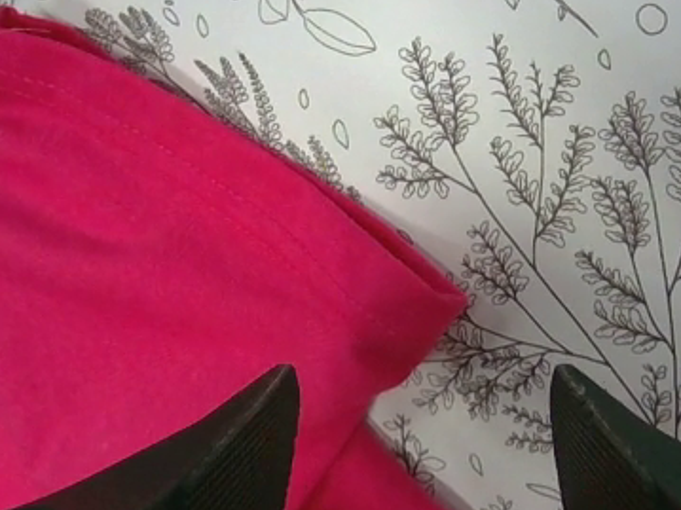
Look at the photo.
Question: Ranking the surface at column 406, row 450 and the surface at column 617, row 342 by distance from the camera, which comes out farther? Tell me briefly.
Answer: The surface at column 406, row 450, it's more distant.

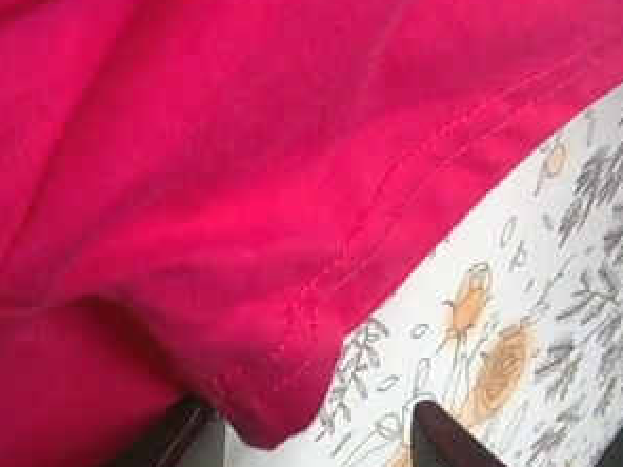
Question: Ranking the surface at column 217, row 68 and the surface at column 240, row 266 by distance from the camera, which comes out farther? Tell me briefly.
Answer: The surface at column 240, row 266, it's more distant.

